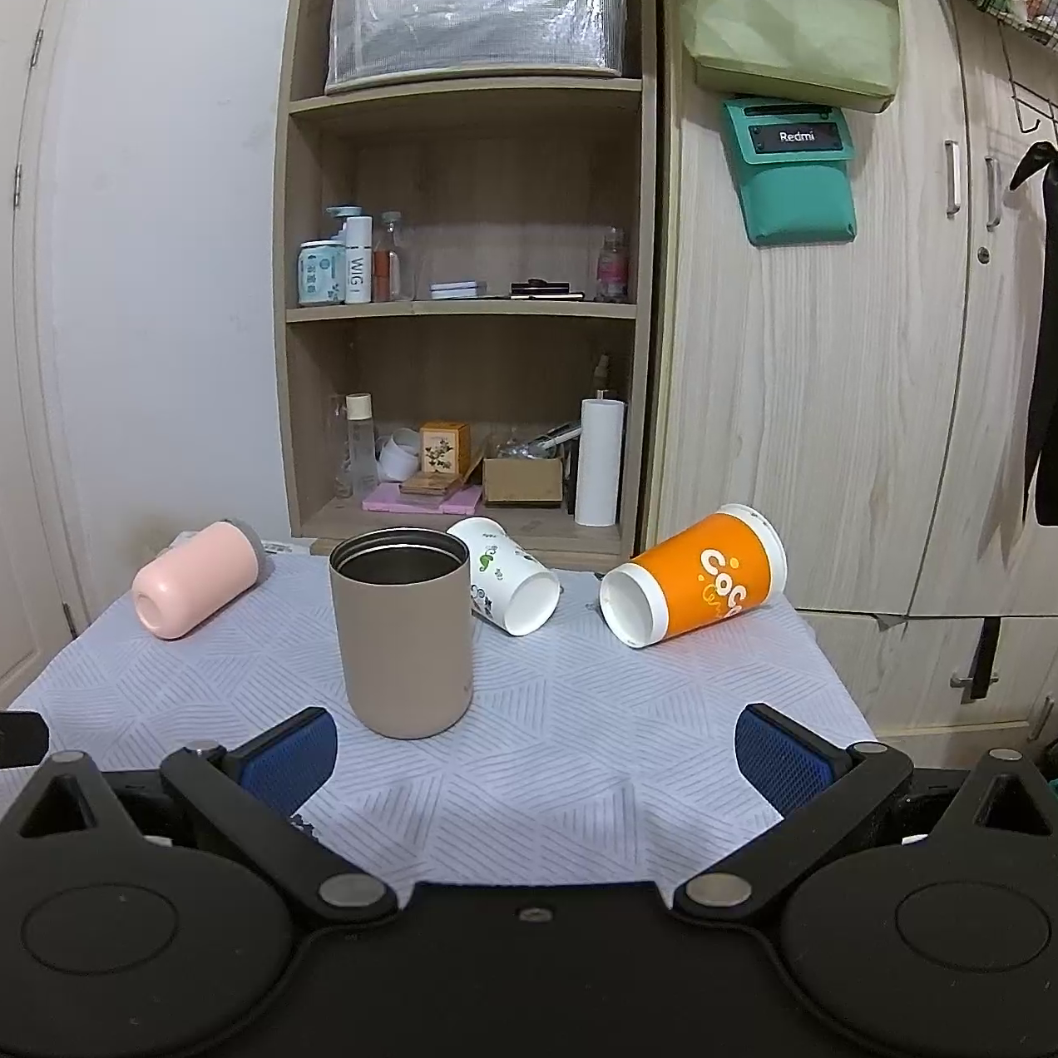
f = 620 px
The orange paper cup located at (696, 586) never gets reached by a sideways scan starting at the image centre if the scan goes which way, right or left?
left
If the pink cup located at (197, 590) is to end up where the orange paper cup located at (696, 586) is now, must it go left or right in the camera view?
right
In image pixels, stepping by dx = x of the white printed cup located at (506, 584) minus x of the pink cup located at (197, 590) moves you which way, left or right?
right
